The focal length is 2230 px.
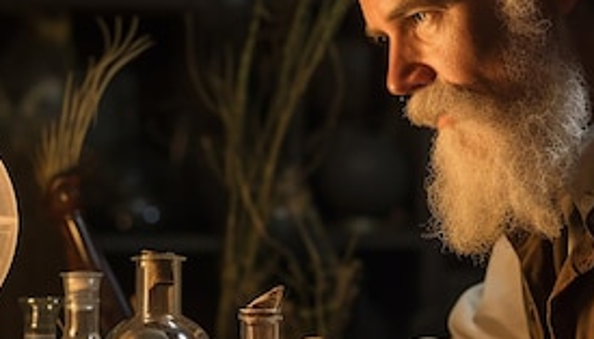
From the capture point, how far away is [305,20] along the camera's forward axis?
170 inches

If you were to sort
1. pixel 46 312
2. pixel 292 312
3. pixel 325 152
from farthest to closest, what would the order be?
pixel 325 152, pixel 292 312, pixel 46 312

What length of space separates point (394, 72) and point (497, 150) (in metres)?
0.15

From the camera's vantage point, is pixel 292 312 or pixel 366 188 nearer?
pixel 292 312

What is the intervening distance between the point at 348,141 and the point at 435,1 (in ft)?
7.92

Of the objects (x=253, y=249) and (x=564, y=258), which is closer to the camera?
(x=564, y=258)

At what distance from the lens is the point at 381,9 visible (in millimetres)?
2494

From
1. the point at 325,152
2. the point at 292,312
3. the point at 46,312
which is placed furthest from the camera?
the point at 325,152

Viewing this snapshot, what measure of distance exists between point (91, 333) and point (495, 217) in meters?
0.51

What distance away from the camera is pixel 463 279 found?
4.87 m

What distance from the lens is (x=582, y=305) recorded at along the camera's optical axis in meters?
2.47

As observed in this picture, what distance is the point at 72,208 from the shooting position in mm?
2645

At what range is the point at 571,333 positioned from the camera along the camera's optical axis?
2491mm

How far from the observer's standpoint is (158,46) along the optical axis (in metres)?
5.13

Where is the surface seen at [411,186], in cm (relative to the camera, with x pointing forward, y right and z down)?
(494, 25, 4)

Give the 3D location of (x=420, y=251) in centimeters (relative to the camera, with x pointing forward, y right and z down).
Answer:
(490, 27, 18)

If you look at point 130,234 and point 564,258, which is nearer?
point 564,258

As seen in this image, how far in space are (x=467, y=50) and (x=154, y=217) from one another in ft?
7.97

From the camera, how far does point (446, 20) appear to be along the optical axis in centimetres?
249

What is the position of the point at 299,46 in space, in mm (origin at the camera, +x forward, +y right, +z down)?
(4141, 4, -228)

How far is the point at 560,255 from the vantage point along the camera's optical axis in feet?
8.28

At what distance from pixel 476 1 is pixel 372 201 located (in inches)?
94.7

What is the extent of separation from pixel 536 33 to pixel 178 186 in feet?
8.23
